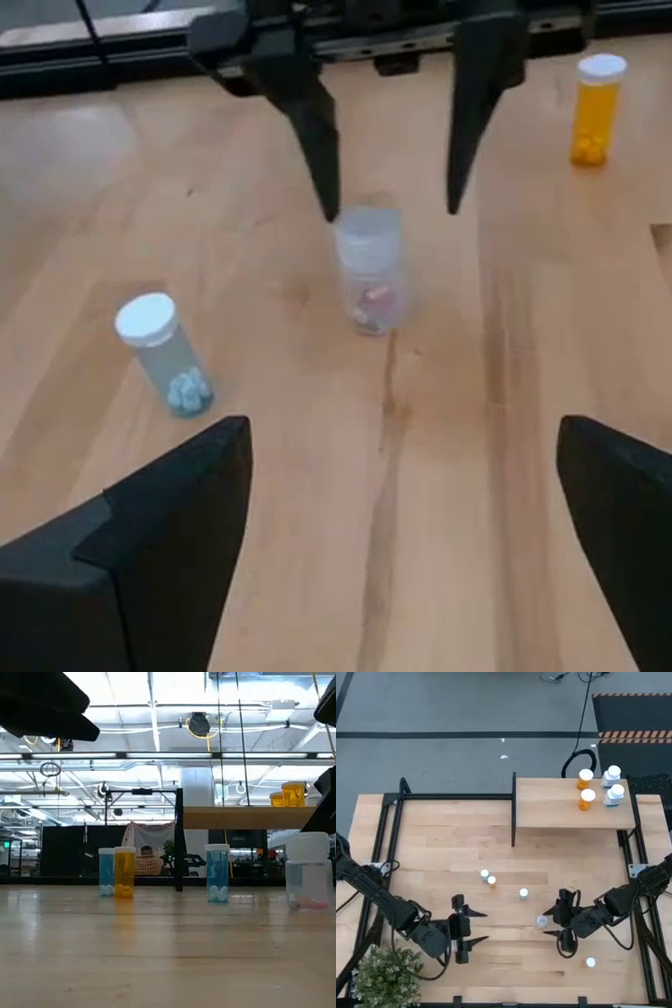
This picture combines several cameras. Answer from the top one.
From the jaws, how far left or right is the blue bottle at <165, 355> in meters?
left: 0.089 m
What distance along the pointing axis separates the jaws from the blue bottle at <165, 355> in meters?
0.146 m
